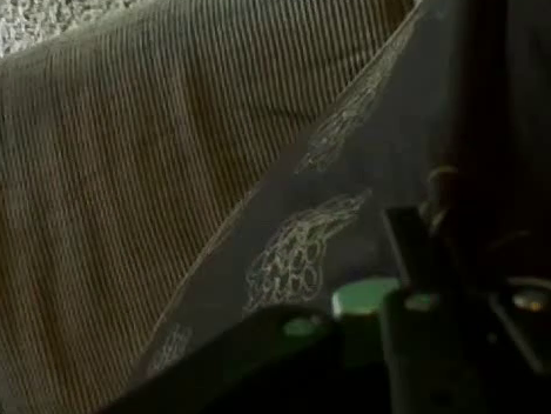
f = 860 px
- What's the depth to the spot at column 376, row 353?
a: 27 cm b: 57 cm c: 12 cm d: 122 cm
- c: 12 cm
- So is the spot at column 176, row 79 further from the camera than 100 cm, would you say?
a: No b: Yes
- a: No
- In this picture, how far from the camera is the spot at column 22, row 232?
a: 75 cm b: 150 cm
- a: 75 cm
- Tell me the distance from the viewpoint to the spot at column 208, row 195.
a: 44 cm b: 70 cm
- b: 70 cm
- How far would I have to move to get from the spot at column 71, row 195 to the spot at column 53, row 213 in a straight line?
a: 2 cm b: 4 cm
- a: 2 cm
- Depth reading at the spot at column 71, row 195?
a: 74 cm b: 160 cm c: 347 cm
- a: 74 cm
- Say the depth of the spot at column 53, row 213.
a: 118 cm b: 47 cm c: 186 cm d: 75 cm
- d: 75 cm
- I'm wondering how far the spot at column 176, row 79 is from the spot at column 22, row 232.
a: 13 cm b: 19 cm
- b: 19 cm
